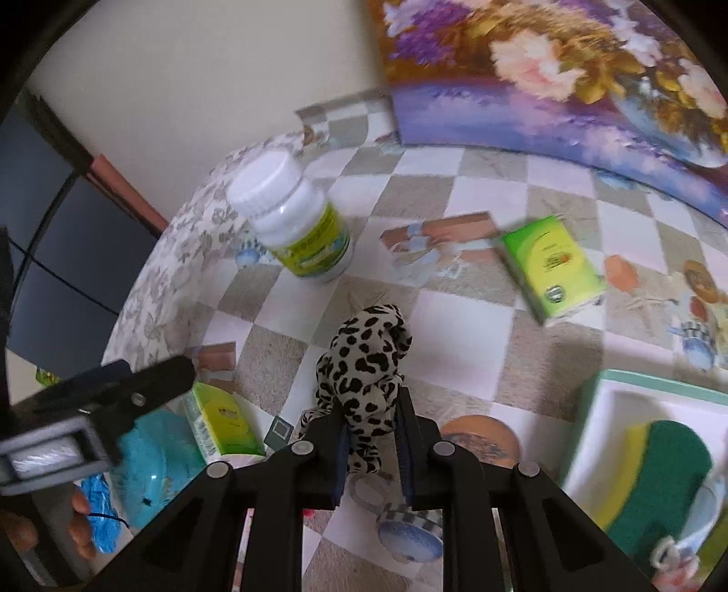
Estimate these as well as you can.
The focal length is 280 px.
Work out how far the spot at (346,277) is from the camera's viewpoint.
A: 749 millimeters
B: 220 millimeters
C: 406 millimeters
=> B: 220 millimeters
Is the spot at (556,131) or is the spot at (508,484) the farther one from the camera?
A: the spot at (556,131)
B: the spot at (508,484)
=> A: the spot at (556,131)
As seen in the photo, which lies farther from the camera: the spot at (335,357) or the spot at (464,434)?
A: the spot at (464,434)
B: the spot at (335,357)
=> A: the spot at (464,434)
